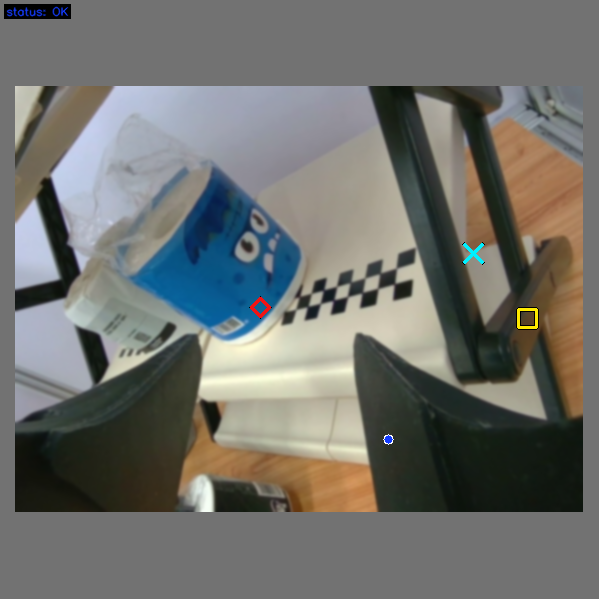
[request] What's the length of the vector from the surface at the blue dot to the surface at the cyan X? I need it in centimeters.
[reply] 41.8 centimeters
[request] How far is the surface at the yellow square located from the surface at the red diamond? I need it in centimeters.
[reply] 17.0 centimeters
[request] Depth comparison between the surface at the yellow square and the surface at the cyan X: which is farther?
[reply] The surface at the cyan X
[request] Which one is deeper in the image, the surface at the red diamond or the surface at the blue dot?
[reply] The surface at the red diamond
